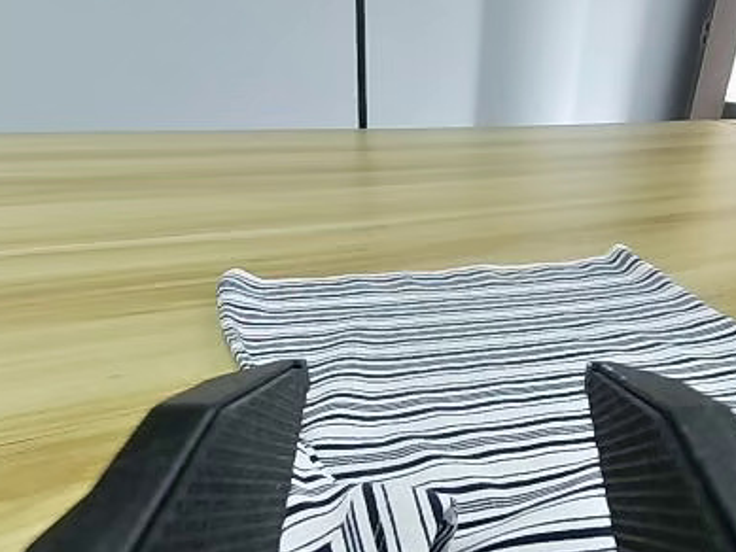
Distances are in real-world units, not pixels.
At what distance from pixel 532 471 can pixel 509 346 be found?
0.324ft

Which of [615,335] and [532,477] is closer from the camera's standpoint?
[532,477]

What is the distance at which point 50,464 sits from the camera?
0.23m

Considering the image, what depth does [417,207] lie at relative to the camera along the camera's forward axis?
545 mm

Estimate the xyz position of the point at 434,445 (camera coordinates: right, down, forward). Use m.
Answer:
(0.026, 0.069, 0.225)

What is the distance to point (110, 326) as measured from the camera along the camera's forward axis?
0.33 meters

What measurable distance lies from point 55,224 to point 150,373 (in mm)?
248

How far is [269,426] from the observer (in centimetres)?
8.6

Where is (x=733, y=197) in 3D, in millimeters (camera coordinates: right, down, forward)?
(403, -90, 596)

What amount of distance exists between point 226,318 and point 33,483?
0.13 metres

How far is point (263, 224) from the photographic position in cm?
49.4

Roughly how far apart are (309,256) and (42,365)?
0.18 meters

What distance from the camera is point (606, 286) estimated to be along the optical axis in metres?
0.38

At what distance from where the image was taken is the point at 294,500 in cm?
19.8

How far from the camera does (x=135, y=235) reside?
46.1 cm

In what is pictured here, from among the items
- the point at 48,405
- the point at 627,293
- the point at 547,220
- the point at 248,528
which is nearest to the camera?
the point at 248,528

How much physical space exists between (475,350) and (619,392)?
0.724 ft

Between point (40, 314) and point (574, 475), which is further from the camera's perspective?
point (40, 314)

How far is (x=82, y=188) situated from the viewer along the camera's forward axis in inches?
22.82

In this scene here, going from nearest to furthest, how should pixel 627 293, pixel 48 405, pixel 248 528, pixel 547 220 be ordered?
pixel 248 528
pixel 48 405
pixel 627 293
pixel 547 220

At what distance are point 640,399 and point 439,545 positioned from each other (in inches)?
4.75

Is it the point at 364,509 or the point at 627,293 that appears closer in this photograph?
the point at 364,509

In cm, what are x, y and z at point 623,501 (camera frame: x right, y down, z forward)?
(3.6, 3.2, 7.5)
